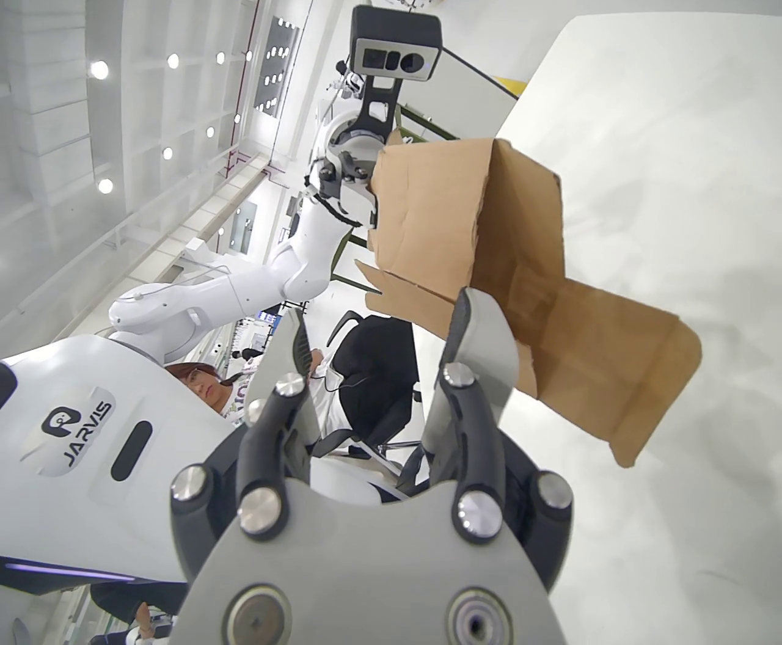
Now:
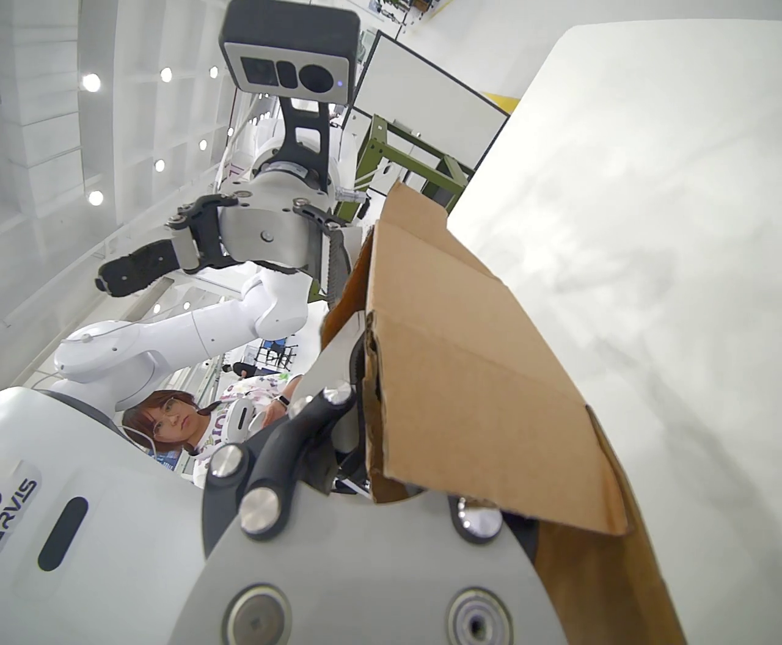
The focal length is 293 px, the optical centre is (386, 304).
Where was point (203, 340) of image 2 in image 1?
[239, 299]
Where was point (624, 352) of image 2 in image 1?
[610, 284]
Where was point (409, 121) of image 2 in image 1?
[420, 105]
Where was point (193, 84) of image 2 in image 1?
[200, 71]
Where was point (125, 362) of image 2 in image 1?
[173, 317]
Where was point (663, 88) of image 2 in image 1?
[648, 70]
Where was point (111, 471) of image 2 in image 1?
[171, 402]
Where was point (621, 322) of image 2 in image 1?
[608, 261]
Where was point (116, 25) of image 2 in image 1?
[124, 12]
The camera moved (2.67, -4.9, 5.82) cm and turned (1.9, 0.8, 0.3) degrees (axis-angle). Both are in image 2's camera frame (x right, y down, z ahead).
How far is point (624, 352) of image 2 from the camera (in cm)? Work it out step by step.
Same point in image 1: (610, 284)
Lens distortion: too large to triangulate
Estimated depth: about 21.7 cm
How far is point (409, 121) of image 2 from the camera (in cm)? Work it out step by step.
Same point in image 1: (420, 105)
Lens distortion: small
Corrected for the turn = (420, 105) rotated by (-1.9, -0.8, -0.3) degrees = (414, 119)
Shift in x = 414 - 409 = 5 px, too small to triangulate
Estimated depth: about 136.8 cm
